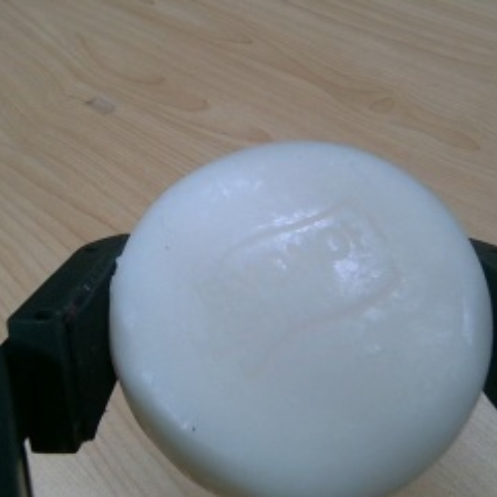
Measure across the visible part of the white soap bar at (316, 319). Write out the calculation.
Actual size ≈ 6.2 cm
Edges: (110, 319), (489, 319)
Size in pixels = 489 - 110 = 379 px
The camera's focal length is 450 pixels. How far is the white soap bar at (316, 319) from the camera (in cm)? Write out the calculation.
Distance from the camera = focal length · actual size / size in pixels = 450 · 6.2 / 379 = 7.4 cm
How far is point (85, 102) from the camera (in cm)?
29.5
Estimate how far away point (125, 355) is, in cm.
7.3
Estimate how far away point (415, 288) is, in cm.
7.2
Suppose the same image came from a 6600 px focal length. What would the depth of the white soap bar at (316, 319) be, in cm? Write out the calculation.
Distance from the camera = focal length · actual size / size in pixels = 6600 · 6.2 / 379 = 108.0 cm
